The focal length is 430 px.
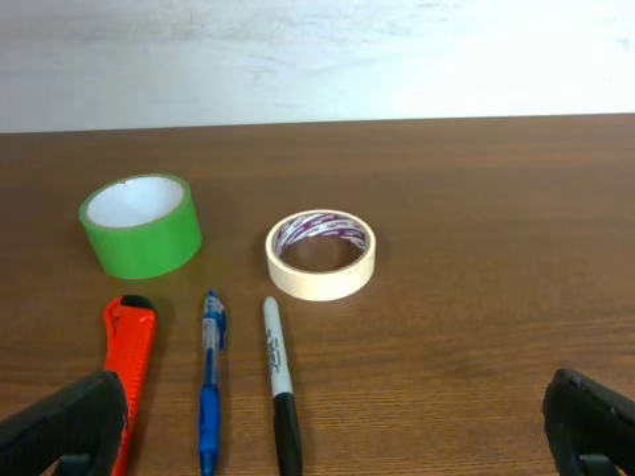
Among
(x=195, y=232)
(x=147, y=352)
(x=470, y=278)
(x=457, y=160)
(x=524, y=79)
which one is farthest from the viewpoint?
(x=524, y=79)

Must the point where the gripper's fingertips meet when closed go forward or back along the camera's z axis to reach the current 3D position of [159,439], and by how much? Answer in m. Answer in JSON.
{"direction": "forward", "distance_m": 0.158}

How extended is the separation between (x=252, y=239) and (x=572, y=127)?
1.530ft

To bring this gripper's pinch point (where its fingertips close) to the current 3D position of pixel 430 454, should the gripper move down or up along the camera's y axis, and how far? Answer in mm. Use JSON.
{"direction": "down", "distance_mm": 88}

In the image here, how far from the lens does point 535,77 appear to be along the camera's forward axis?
1.875 feet

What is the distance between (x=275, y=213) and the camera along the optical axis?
16.98 inches

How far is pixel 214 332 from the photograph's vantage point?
1.006 feet

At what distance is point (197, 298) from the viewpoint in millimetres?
343

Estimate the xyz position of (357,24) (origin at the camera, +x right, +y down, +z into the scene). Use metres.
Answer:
(0.051, -0.268, 0.536)

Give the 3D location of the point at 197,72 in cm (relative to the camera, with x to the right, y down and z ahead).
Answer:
(-15.6, -21.7, 57.0)

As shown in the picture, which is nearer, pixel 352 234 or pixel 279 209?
pixel 352 234

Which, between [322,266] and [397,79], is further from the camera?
[397,79]

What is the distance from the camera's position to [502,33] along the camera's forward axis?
53.9 cm

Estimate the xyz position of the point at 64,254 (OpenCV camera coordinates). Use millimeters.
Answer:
(-227, 15, 395)

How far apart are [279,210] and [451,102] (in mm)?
320

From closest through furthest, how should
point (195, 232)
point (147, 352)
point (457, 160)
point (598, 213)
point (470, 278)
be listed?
point (147, 352) → point (470, 278) → point (195, 232) → point (598, 213) → point (457, 160)

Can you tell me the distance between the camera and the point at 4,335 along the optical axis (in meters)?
0.322

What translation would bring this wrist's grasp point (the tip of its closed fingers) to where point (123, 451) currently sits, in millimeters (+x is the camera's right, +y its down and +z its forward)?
(-113, 86, 150)

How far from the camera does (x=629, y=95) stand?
586mm

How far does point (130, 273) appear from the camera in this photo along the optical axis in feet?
1.173

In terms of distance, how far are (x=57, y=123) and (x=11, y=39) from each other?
0.110 metres

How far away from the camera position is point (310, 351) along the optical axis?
11.71 inches

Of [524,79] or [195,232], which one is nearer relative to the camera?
[195,232]

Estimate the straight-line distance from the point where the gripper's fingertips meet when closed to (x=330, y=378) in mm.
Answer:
193

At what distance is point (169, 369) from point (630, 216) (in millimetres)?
435

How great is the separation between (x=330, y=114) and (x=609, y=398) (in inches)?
22.38

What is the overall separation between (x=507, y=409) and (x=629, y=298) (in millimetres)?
154
